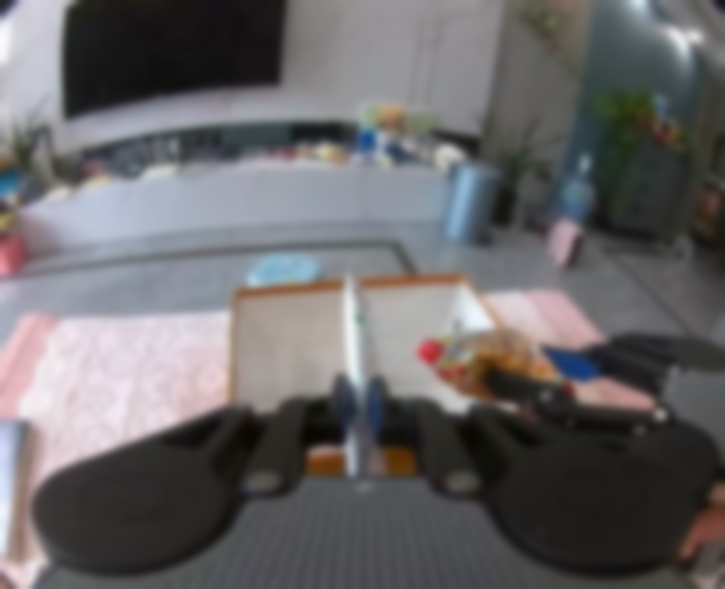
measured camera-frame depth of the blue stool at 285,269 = 1.05 m.
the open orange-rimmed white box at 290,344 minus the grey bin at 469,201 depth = -1.09 m.
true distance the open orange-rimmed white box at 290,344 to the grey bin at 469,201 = 1.35 m.
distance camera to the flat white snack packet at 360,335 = 0.14 m.
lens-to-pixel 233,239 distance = 1.46 m.
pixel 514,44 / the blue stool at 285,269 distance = 1.80 m.
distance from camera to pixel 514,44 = 1.37 m.
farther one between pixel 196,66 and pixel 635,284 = Pixel 635,284.
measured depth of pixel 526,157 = 1.76 m.
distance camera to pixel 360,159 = 1.56 m.
